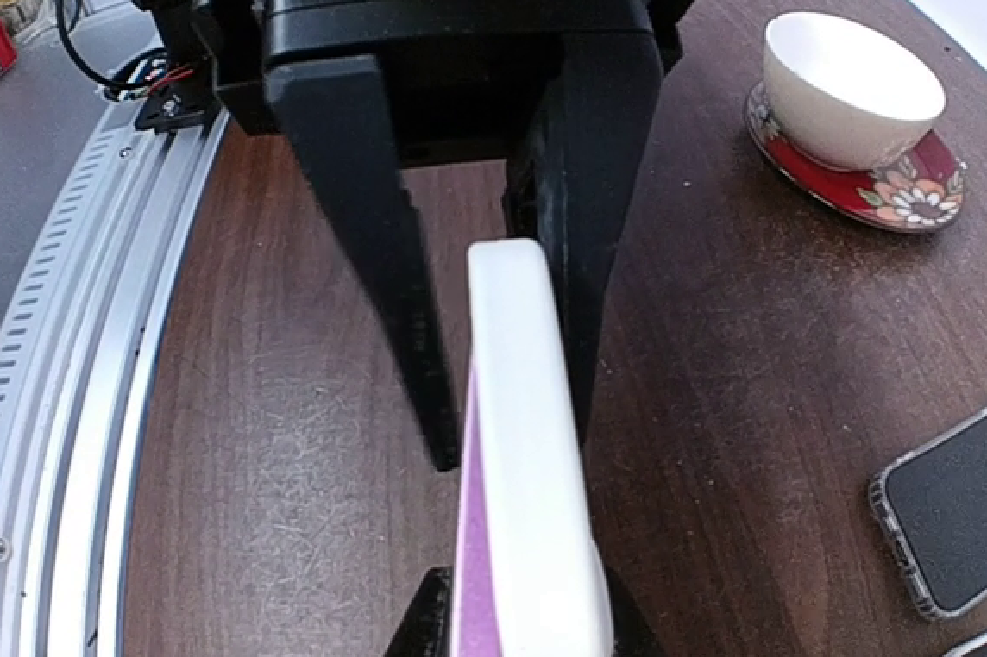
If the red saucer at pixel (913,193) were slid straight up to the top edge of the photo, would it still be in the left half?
no

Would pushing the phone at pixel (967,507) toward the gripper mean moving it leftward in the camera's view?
yes

